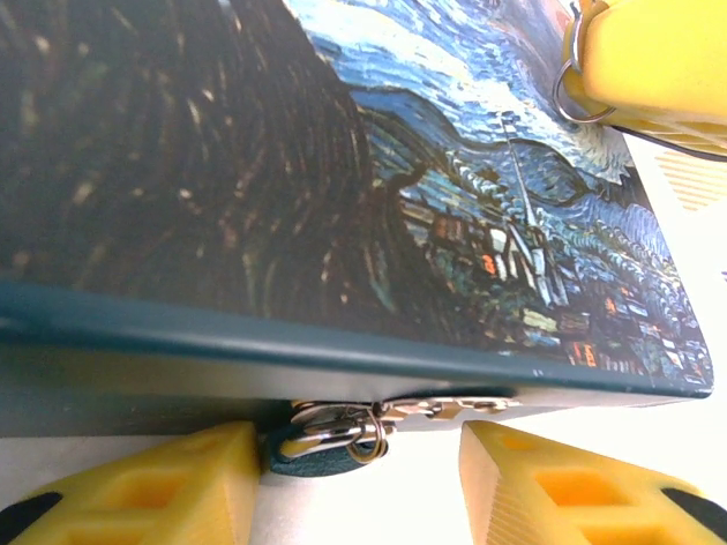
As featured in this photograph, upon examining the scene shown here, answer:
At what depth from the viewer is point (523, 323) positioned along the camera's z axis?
0.070 meters

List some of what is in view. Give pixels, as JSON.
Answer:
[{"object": "teal padlock", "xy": [307, 455]}]

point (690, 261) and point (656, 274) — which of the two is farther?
point (690, 261)

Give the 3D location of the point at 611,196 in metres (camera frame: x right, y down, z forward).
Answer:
(0.057, -0.018, 0.105)

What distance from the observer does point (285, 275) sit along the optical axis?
0.046m

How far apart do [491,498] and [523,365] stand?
2.5 cm

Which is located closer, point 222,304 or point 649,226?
point 222,304

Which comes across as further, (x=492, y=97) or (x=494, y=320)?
(x=492, y=97)

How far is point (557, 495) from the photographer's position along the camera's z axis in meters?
0.072

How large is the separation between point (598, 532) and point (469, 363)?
0.027 meters

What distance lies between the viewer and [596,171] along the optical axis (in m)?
0.105

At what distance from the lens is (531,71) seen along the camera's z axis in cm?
10.0

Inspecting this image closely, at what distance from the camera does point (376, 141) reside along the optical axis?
0.062 metres

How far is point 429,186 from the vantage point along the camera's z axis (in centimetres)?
6.6

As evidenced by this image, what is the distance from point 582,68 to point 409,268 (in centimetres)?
6.7

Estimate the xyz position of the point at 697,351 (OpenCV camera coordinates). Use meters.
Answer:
(0.078, 0.018, 0.106)

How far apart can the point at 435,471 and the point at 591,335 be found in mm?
80

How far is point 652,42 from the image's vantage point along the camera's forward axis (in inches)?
3.34
